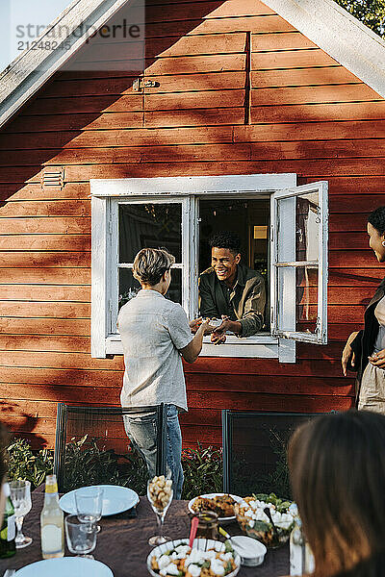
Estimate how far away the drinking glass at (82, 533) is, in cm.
181.4
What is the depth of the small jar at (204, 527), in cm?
173.9
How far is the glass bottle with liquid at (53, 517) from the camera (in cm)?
185.1
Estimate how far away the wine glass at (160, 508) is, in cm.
193.8
